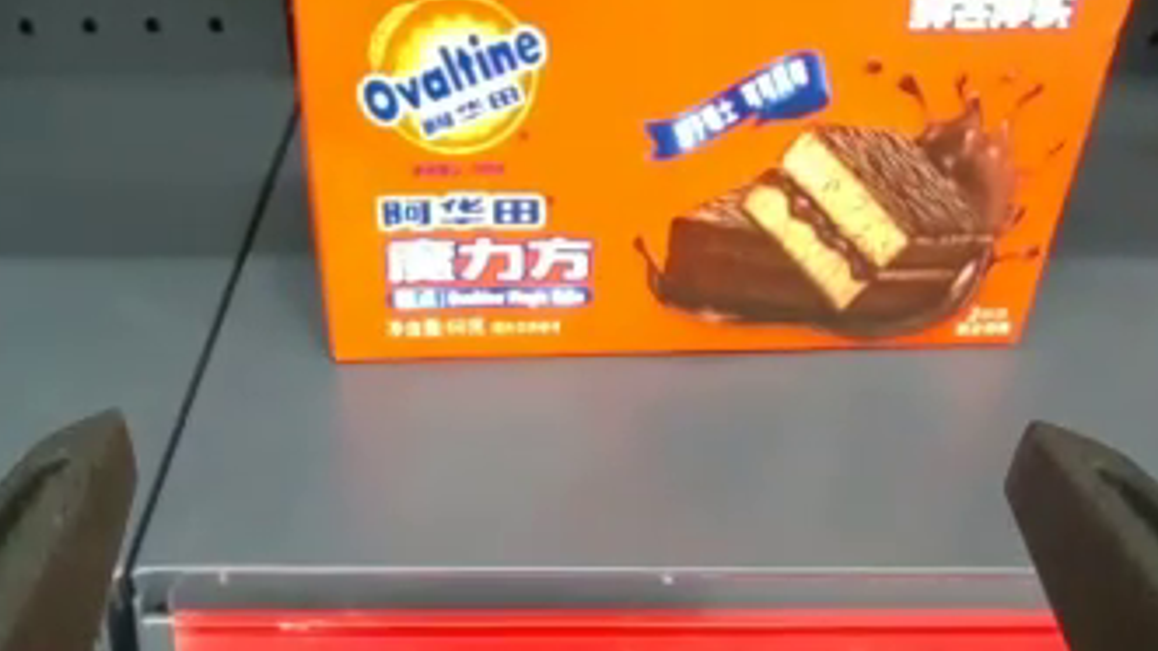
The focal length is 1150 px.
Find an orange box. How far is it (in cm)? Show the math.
Position in the image: (694, 110)
Opposite edges: (304, 126), (1088, 115)
Apparent span = √((1088 - 304)² + (126 - 115)²) = 784 px
Physical span ≈ 17.4 cm
Distance = focal length × physical span / apparent span = 1150 × 17.4 / 784 = 25.5 cm
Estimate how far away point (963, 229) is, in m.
0.27
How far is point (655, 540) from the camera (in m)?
0.24
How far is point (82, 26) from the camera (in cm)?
43.4
